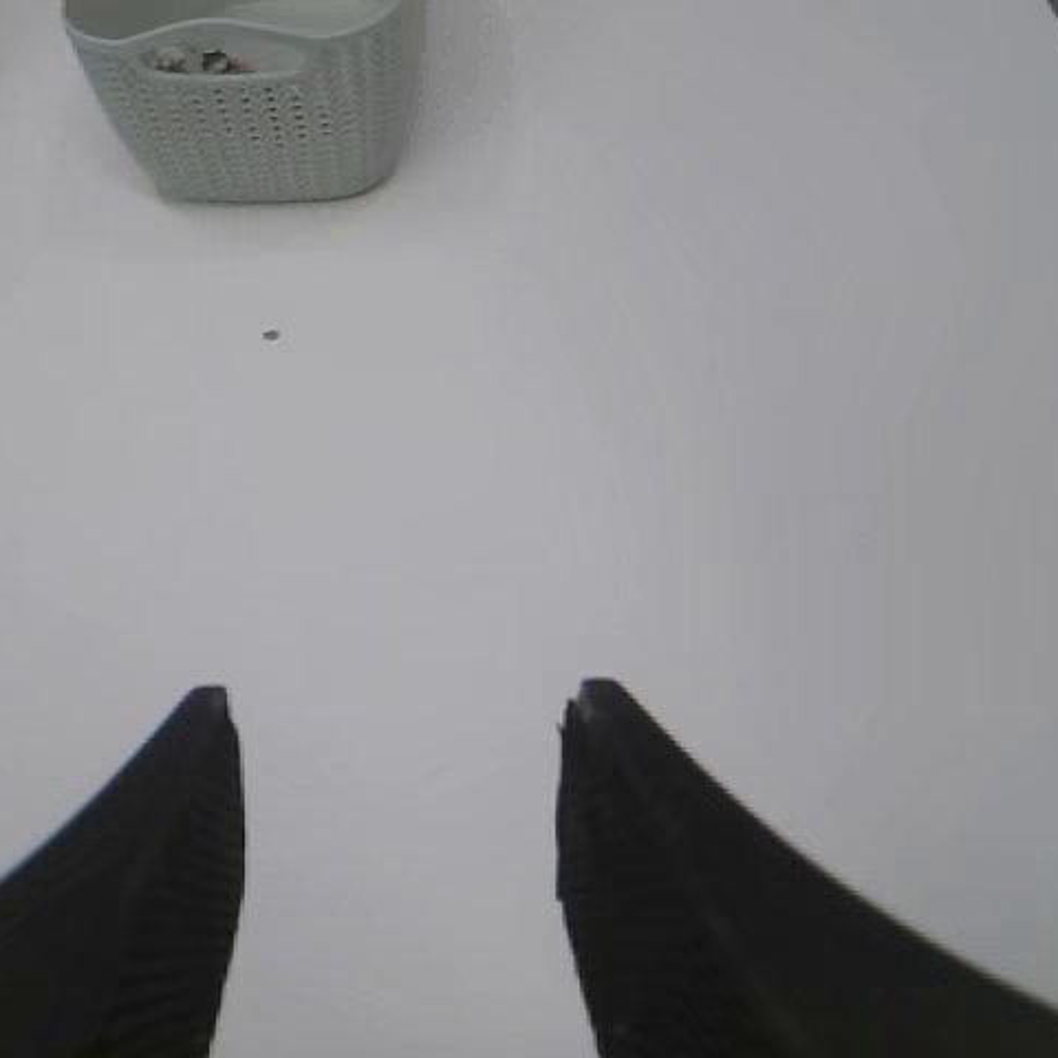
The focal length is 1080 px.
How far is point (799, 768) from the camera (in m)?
0.331
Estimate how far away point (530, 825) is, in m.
0.328
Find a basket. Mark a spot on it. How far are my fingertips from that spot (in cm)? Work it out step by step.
Where the fingertips would meet: at (396, 714), depth ≈ 12.1 cm
Basket: at (305, 122), depth ≈ 46.7 cm
Ahead = object depth - fingertip depth = 46.7 - 12.1 = 34.6 cm
Right of the fingertips ≈ -4.2 cm
Down from the fingertips ≈ -18.3 cm
Total distance = √(ahead² + right² + down²) = √(34.6² + (-4.2)² + (-18.3)²) = 39.4 cm
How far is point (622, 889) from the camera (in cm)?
9.4
